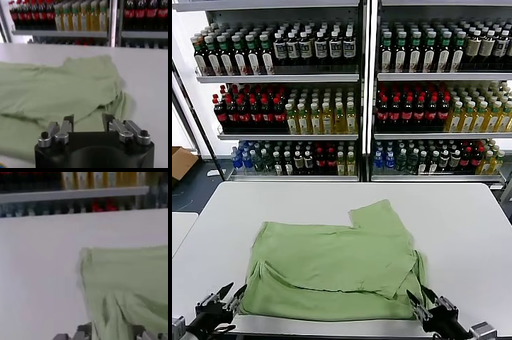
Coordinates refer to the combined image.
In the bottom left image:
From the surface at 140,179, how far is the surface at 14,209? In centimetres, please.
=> 71.9 centimetres
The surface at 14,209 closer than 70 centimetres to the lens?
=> nope
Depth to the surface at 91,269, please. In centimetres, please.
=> 41.6 centimetres
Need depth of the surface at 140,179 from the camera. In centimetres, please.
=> 114.6 centimetres
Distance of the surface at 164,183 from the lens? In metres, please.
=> 1.060 metres
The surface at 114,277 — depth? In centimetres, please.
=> 39.2 centimetres
